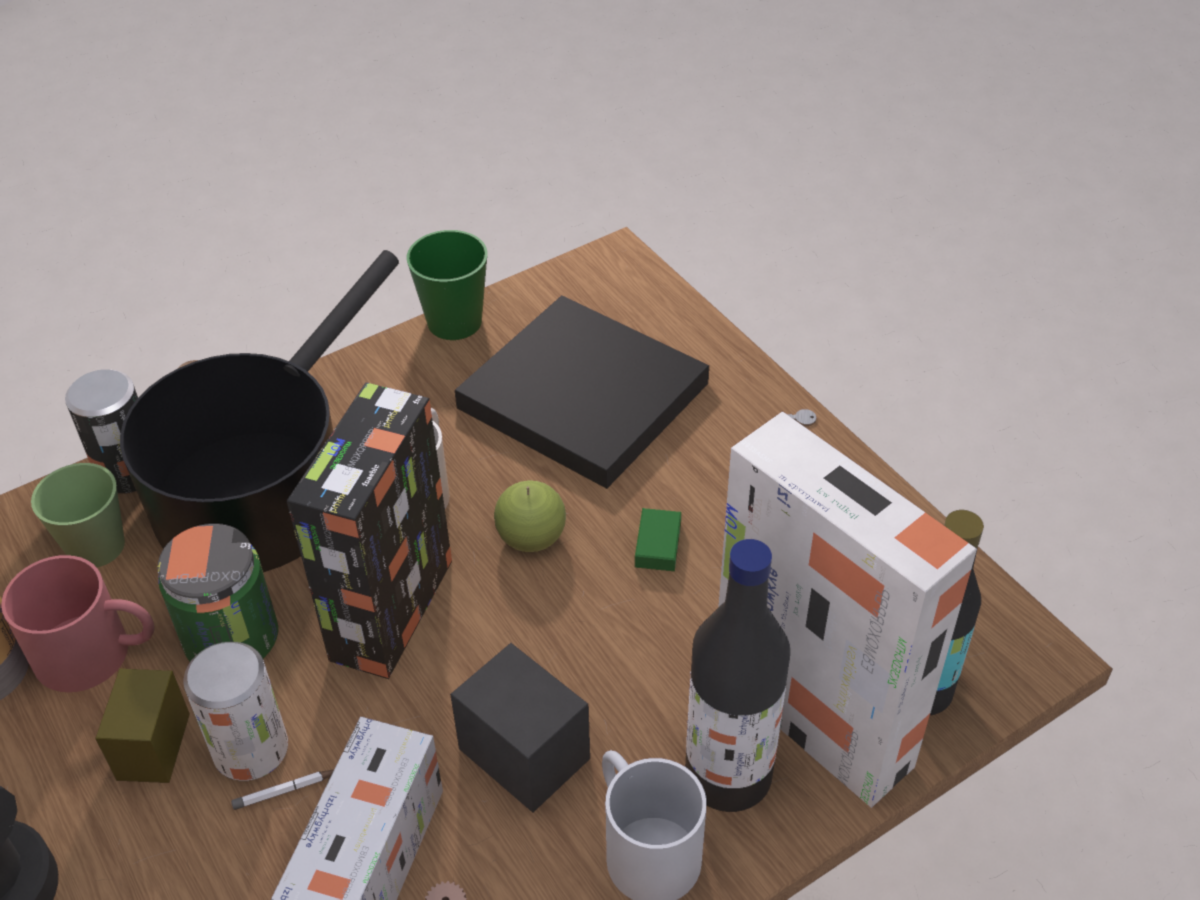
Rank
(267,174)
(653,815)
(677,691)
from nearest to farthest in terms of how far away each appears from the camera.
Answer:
(653,815) < (677,691) < (267,174)

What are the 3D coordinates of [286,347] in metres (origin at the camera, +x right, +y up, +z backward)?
(-0.645, 0.211, -2.941)

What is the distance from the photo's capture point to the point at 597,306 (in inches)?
65.56

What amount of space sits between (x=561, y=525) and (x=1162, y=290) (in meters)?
2.091

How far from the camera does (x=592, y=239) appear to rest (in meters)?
3.171

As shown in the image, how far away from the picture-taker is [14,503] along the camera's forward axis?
1467mm

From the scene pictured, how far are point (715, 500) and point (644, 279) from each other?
13.97 inches

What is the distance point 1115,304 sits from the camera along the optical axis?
9.846 feet

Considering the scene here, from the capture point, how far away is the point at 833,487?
1066mm

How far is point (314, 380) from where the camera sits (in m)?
1.421

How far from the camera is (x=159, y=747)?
1215 mm

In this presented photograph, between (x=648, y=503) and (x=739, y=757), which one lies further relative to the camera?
(x=648, y=503)

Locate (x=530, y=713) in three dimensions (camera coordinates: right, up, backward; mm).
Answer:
(-58, -218, -1184)

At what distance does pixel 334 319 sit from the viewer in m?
1.466

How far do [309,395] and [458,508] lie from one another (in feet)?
0.622

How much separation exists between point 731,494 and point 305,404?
535mm

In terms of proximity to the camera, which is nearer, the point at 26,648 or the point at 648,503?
the point at 26,648
